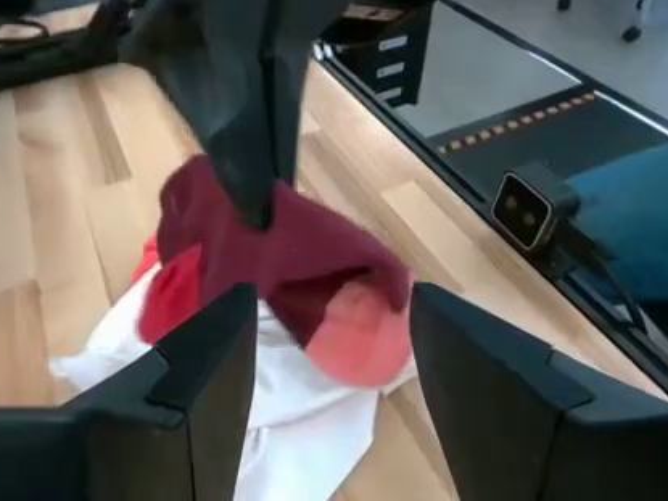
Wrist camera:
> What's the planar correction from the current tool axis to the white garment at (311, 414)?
0.1 centimetres right; 14.8 centimetres down
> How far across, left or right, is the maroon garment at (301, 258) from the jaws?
0.6 centimetres left
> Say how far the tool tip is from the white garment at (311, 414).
~20.3 centimetres
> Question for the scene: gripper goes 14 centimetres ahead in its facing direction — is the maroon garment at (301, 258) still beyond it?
No
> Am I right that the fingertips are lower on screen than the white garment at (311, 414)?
No
